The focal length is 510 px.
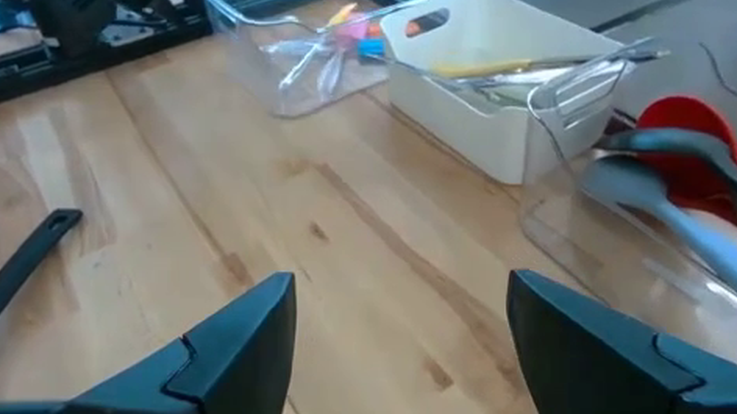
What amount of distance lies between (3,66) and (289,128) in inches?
13.63

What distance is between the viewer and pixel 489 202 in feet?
1.35

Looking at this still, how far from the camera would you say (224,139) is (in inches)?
18.94

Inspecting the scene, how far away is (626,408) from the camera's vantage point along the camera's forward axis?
6.9 cm

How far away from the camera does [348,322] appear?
33.6 centimetres

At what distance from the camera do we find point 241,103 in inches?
20.62

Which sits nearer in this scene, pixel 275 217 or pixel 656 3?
pixel 275 217

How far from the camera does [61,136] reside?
1.619 feet

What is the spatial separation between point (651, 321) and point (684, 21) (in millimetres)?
2719

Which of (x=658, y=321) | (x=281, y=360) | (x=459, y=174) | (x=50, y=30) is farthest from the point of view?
(x=50, y=30)

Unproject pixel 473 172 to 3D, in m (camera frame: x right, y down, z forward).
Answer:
(0.090, -0.029, 0.436)

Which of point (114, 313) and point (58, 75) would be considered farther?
point (58, 75)

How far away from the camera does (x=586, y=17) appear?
254.4 cm

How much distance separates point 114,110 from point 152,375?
530 mm

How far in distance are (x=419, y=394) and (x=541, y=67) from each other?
0.30 metres

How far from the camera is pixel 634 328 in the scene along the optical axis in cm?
7.8

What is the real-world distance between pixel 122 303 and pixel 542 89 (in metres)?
0.33

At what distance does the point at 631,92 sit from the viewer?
44.8 cm

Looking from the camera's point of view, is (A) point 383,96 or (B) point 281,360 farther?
(A) point 383,96

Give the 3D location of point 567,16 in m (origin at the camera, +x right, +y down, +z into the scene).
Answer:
(1.008, -0.964, 2.570)

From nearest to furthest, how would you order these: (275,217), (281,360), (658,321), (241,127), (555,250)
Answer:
(281,360), (658,321), (555,250), (275,217), (241,127)

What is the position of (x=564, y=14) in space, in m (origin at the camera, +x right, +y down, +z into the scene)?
(0.998, -0.978, 2.585)

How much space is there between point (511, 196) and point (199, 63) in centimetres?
38.9
